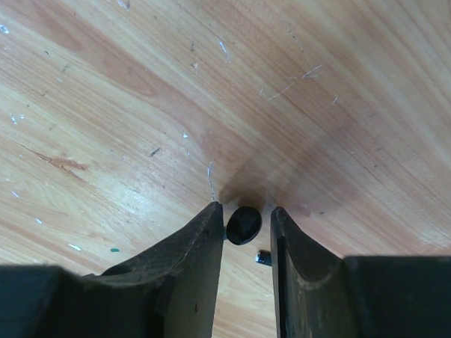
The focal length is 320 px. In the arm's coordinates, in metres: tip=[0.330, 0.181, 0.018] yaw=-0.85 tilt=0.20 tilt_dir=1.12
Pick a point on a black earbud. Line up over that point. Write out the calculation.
Black earbud: at (243, 226)
Going straight down, the gripper lands at: (245, 209)
Error right in the image ≈ 0.000 m
Error up in the image ≈ -0.005 m
Image right, in the arm's axes = (cos(yaw), sin(yaw)) = (cos(-0.85), sin(-0.85)) = (0.660, -0.751)
Image up, in the arm's axes = (-sin(yaw), cos(yaw)) = (0.751, 0.660)
Move = error right × image right + error up × image up = 0.000 × (0.660, -0.751) + (-0.005) × (0.751, 0.660) = (-0.004, -0.003) m
New position = tip + move = (0.330, 0.181) + (-0.004, -0.003) = (0.326, 0.178) m
Length of the move = √((-0.004)² + (-0.003)²) = 0.005 m
Lined up to begin with (within 0.02 m)? 0.005 < 0.02, so yes
